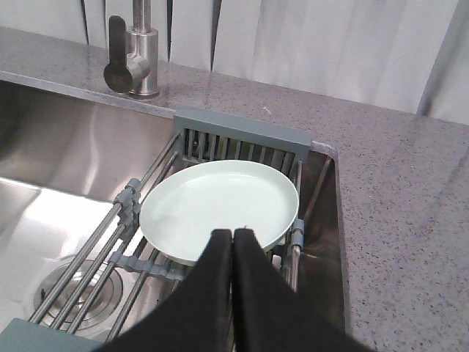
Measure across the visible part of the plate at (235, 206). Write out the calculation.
Real span ≈ 18.0 cm
Endpoints: (141, 224), (298, 195)
Span in pixels = √((298 - 141)² + (224 - 195)²) = 160 px
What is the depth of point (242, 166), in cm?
48.7
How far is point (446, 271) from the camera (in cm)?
32.1
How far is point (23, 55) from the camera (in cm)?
60.4
